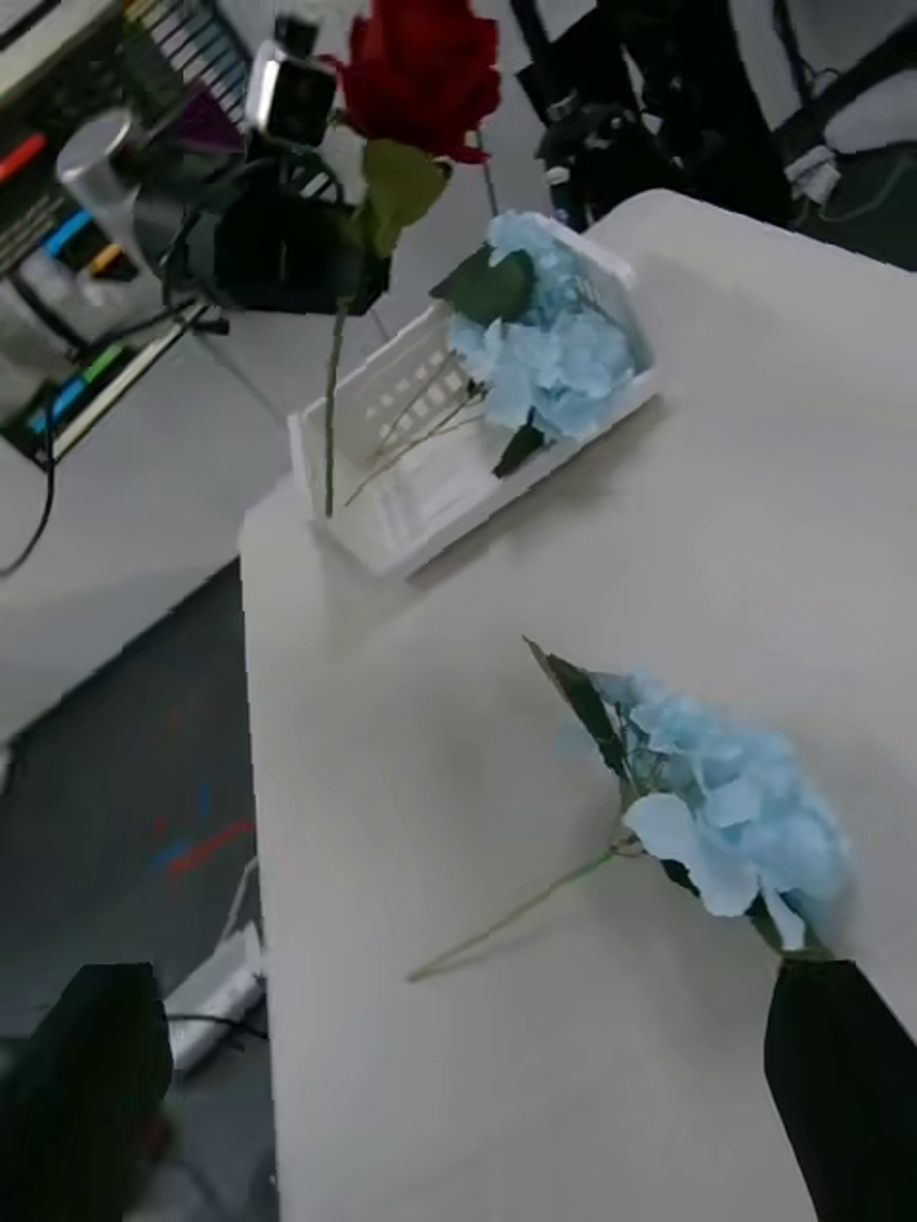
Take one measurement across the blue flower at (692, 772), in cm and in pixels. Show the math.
Actual size: about 15.4 cm
Endpoints: (596, 676), (820, 900)
Size in pixels = sqrt((820 - 596)^2 + (900 - 676)^2) = 317 px
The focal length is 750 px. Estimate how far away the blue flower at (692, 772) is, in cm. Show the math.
Distance = focal length * actual size / size in pixels = 750 * 15.4 / 317 = 36.4 cm
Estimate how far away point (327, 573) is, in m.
0.87
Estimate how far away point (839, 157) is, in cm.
206.4
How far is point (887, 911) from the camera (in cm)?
36.5
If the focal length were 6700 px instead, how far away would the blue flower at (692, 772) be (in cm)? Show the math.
Distance = focal length * actual size / size in pixels = 6700 * 15.4 / 317 = 325.5 cm
